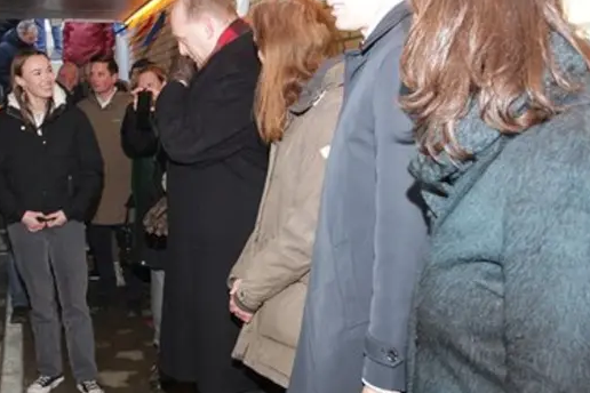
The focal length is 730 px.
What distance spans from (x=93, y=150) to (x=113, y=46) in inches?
361

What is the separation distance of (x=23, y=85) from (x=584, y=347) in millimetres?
3340

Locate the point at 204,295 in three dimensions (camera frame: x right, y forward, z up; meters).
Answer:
(-0.35, 2.77, -0.38)

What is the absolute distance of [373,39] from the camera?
1770 millimetres

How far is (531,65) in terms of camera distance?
1196 mm

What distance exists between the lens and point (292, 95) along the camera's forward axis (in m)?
2.41

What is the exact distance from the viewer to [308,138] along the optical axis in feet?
7.20

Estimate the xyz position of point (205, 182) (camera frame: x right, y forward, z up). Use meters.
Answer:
(-0.34, 2.76, 0.05)

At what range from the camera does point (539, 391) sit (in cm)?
114

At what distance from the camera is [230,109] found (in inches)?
105

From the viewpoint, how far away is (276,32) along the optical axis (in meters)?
2.43

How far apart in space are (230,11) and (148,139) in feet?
7.03

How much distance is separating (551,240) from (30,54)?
128 inches

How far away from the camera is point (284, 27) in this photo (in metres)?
2.43

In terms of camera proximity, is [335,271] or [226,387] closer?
[335,271]

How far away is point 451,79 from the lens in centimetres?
126

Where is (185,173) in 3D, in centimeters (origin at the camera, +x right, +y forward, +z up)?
(-43, 282, 9)

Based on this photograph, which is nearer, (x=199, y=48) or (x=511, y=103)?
(x=511, y=103)

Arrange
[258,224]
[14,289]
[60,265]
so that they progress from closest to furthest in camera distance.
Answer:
[258,224] → [60,265] → [14,289]

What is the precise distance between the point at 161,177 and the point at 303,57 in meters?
1.90

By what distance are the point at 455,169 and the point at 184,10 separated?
70.5 inches

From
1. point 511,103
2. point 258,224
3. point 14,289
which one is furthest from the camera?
point 14,289

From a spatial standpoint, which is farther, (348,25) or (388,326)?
(348,25)
